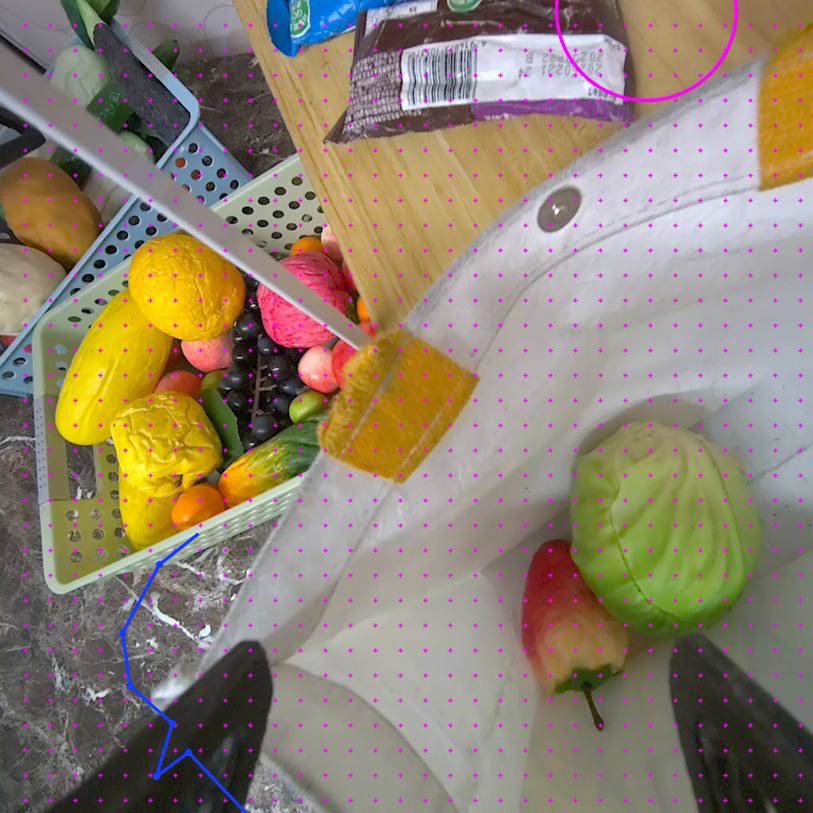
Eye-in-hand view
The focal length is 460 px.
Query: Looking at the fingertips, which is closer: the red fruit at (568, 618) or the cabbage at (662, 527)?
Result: the cabbage
